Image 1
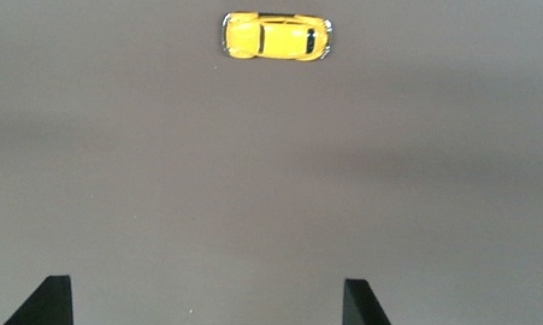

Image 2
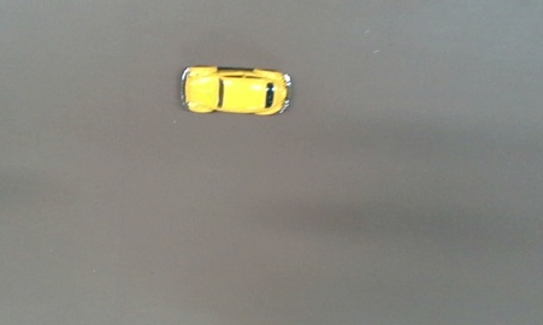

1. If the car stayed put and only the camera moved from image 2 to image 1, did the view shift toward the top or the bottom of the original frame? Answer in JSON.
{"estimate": "the bottom"}
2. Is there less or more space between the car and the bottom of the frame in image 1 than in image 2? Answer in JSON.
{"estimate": "more"}
